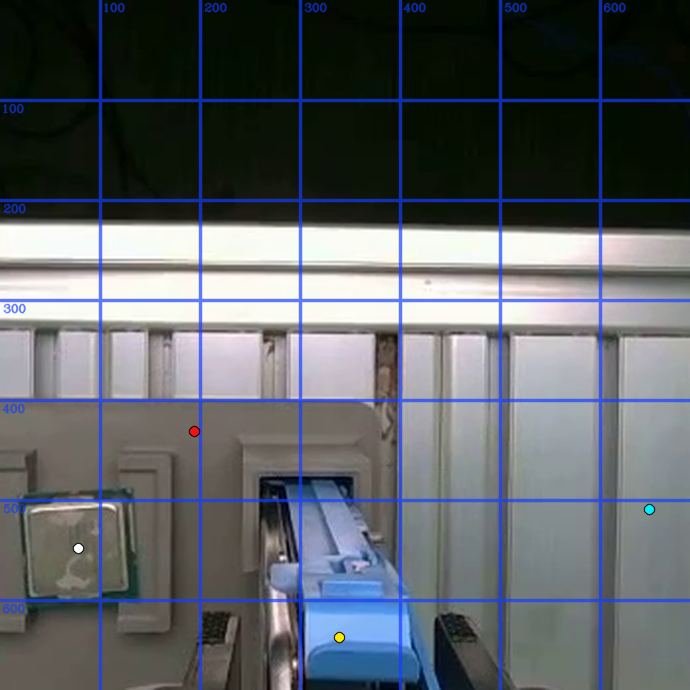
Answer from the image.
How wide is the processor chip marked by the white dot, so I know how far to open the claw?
around 3.6 centimeters
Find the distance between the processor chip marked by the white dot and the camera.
around 25.4 centimeters
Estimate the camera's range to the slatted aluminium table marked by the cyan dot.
around 28.2 centimeters
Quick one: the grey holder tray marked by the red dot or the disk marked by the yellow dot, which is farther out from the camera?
the grey holder tray
